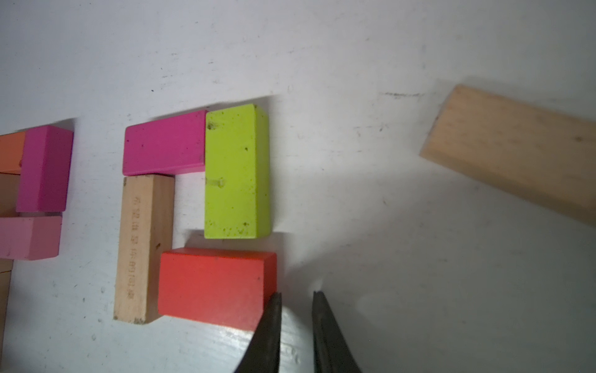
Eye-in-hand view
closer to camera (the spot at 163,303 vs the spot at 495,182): The spot at 495,182.
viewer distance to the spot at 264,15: 122 mm.
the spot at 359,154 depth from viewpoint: 99 mm.
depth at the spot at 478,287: 80 mm.
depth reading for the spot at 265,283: 94 mm.
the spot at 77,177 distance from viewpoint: 159 mm.
